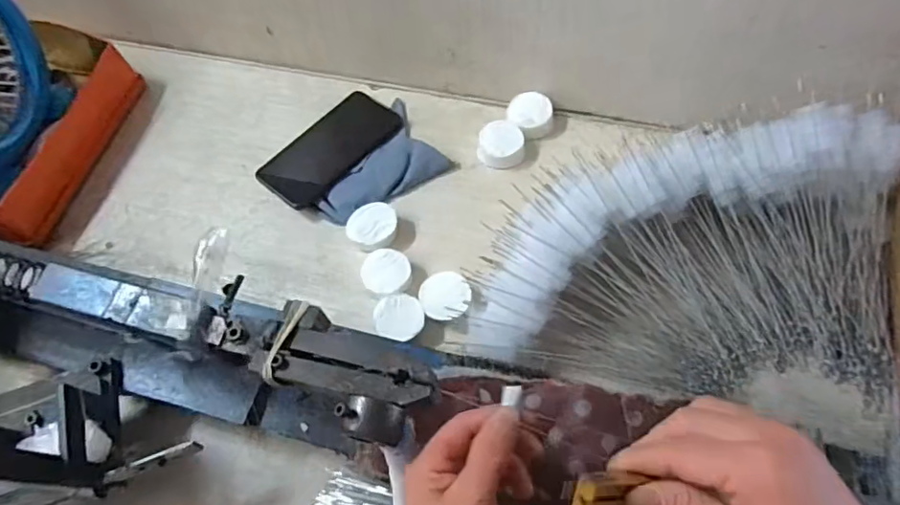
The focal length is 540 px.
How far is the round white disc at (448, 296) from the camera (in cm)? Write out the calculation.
Opposite edges: (418, 296), (472, 296)
Actual span ≈ 5.0 cm
Apparent span = 472 - 418 = 54 px
Distance = focal length · actual span / apparent span = 540 · 5.0 / 54 = 50.0 cm
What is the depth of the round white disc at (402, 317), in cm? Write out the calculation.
Opposite edges: (372, 317), (425, 317)
Actual span ≈ 4.9 cm
Apparent span = 425 - 372 = 53 px
Distance = focal length · actual span / apparent span = 540 · 4.9 / 53 = 49.9 cm
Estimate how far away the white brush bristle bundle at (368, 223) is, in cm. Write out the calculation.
Opposite edges: (345, 226), (397, 226)
Actual span ≈ 5.3 cm
Apparent span = 397 - 345 = 52 px
Distance = focal length · actual span / apparent span = 540 · 5.3 / 52 = 55.0 cm
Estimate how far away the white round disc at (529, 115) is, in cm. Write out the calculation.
Opposite edges: (529, 91), (529, 139)
Actual span ≈ 5.3 cm
Apparent span = 139 - 91 = 48 px
Distance = focal length · actual span / apparent span = 540 · 5.3 / 48 = 59.6 cm
